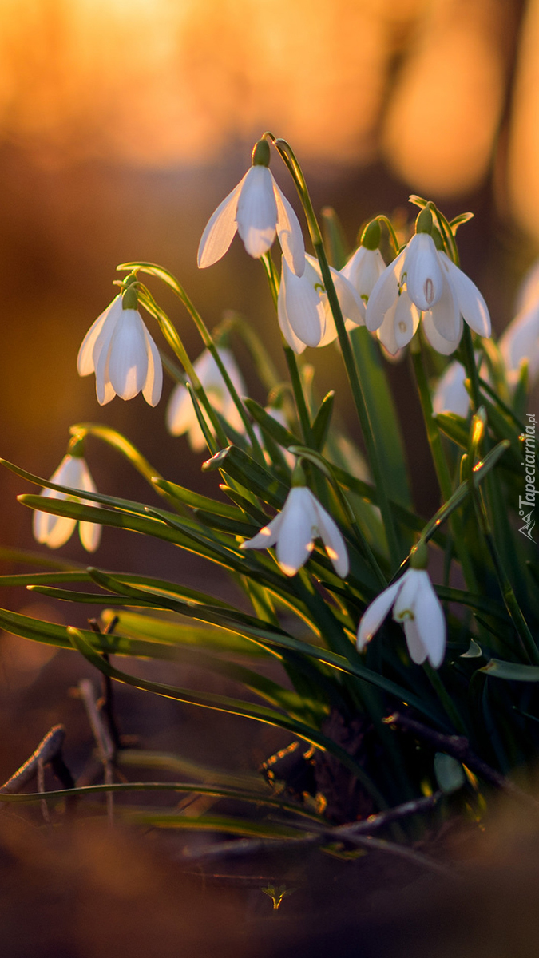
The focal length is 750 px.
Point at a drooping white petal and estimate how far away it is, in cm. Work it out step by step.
Pixel: (430, 619)
Edges: (421, 569), (437, 667)
Span in pixels = √((437 − 421)² + (667 − 569)²) = 99 px
Actual span ≈ 1.7 cm
Distance = focal length × actual span / span in pixels = 750 × 1.7 / 99 = 12.9 cm
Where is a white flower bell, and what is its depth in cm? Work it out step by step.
Pixel: (425, 297)
Edges: (418, 219), (448, 353)
Span in pixels = √((448 − 418)² + (353 − 219)²) = 137 px
Actual span ≈ 2.6 cm
Distance = focal length × actual span / span in pixels = 750 × 2.6 / 137 = 14.2 cm
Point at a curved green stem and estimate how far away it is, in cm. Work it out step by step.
Pixel: (345, 346)
Edges: (285, 140), (397, 565)
Span in pixels = √((397 − 285)² + (565 − 140)²) = 440 px
Actual span ≈ 8.8 cm
Distance = focal length × actual span / span in pixels = 750 × 8.8 / 440 = 15.0 cm
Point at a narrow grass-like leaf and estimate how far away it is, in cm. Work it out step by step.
Pixel: (229, 708)
Edges: (68, 633), (385, 803)
Span in pixels = √((385 − 68)² + (803 − 633)²) = 360 px
Actual span ≈ 7.7 cm
Distance = focal length × actual span / span in pixels = 750 × 7.7 / 360 = 16.0 cm
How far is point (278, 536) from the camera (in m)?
0.133
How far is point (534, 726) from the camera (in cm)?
16.6
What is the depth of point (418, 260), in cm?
13.6
